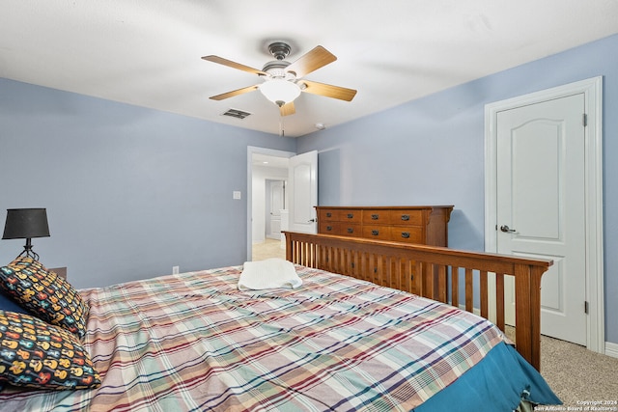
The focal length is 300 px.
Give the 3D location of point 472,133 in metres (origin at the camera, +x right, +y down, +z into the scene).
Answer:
(1.58, -0.70, 2.91)

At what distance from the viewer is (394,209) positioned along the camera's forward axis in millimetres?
2979

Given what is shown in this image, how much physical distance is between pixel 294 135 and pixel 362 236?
238 centimetres

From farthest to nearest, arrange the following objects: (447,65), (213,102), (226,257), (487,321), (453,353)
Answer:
(226,257), (213,102), (447,65), (487,321), (453,353)

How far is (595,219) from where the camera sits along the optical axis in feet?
7.32

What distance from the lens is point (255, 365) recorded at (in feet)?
3.25

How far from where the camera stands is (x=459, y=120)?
3.01 metres

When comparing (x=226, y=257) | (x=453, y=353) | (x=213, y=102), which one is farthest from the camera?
(x=226, y=257)

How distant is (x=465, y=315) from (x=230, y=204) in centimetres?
345

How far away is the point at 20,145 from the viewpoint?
2883 millimetres

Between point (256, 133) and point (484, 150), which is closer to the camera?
point (484, 150)

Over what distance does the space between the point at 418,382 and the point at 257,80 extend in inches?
105

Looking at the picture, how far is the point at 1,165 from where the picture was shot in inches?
110

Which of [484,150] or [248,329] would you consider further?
[484,150]

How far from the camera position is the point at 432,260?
6.38 feet

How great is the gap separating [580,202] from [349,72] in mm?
2094

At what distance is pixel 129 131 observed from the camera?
3492 millimetres

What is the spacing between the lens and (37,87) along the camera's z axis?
2947mm

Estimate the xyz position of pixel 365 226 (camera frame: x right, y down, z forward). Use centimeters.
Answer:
(61, 22, 326)

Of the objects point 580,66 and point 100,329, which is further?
point 580,66

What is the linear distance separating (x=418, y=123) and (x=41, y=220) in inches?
140

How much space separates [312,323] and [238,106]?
2917mm

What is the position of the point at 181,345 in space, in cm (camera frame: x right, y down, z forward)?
(-48, 53, 113)
